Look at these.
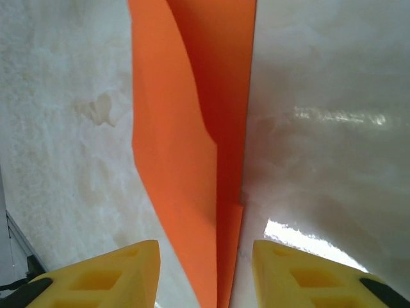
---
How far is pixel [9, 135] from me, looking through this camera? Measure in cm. 45.8
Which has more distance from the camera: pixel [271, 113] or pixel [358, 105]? pixel [271, 113]
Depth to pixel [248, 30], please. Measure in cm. 11.0
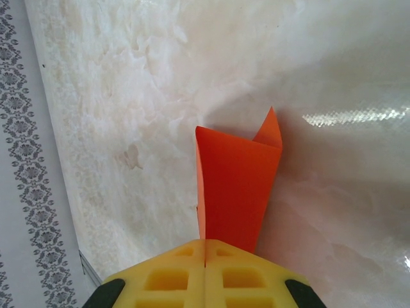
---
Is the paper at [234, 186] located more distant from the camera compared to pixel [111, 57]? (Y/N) N
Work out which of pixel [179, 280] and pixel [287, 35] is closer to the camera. pixel [179, 280]
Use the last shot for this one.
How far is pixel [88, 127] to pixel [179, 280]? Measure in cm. 35.9
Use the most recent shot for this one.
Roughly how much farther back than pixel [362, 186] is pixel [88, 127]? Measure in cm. 28.2
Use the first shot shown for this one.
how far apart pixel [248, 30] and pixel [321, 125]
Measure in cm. 5.2
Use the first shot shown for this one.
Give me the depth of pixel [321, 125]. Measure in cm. 9.6
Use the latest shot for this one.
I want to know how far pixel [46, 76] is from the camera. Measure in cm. 58.2
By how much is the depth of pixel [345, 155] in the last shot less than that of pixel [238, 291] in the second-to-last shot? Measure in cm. 3.8
